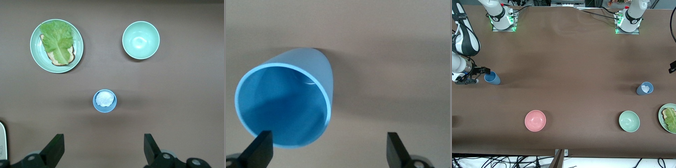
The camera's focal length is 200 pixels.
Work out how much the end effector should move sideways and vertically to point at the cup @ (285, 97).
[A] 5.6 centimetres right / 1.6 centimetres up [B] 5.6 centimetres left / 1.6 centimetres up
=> [B]
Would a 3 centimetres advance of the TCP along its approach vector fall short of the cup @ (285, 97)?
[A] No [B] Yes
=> [B]
